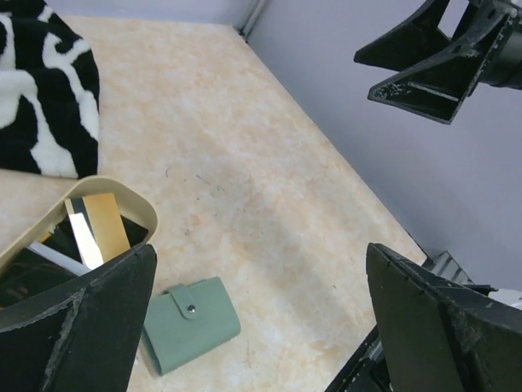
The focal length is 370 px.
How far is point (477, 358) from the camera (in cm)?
7.3
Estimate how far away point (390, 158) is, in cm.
81.8
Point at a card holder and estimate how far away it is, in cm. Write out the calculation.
Pixel: (191, 318)
Endpoints: (144, 342), (230, 300)
Apparent span = √((230 − 144)² + (342 − 300)²) = 96 px
True span ≈ 10.7 cm
Depth = focal length × true span ÷ apparent span = 370 × 10.7 ÷ 96 = 41.2 cm
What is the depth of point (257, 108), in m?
0.749
